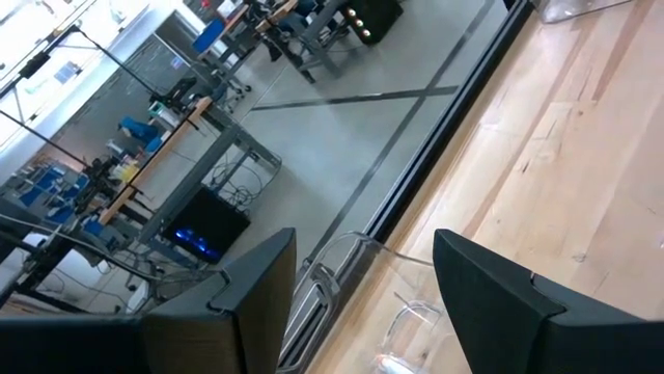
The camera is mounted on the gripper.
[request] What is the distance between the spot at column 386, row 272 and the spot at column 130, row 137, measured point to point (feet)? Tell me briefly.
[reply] 11.4 ft
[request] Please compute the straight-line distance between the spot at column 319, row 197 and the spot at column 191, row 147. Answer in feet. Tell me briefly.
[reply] Roughly 5.4 ft.
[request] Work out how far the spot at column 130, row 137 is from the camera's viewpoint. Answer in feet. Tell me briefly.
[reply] Around 10.4 ft.
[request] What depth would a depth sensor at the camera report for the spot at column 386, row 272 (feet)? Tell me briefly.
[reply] That's 1.2 ft.
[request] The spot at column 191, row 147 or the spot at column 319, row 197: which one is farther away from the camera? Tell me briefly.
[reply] That's the spot at column 191, row 147.
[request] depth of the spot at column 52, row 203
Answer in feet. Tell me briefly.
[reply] I'd estimate 10.0 ft.
